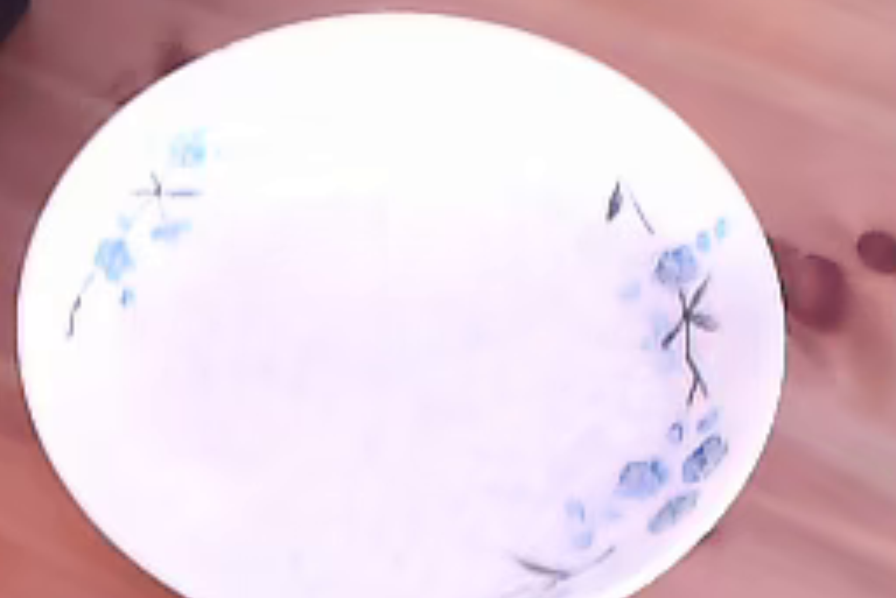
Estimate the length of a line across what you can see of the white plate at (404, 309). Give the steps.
Real size ≈ 19.1 cm
Opposite edges: (19, 333), (782, 333)
Size in the image = 782 - 19 = 763 px
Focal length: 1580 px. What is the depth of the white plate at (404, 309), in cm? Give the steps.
Distance from the camera = focal length · real size / size in the image = 1580 · 19.1 / 763 = 39.6 cm
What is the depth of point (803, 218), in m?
0.457
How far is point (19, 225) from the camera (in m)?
0.464
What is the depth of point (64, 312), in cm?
41.6
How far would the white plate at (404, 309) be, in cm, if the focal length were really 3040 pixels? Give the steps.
Distance from the camera = focal length · real size / size in the image = 3040 · 19.1 / 763 = 76.1 cm
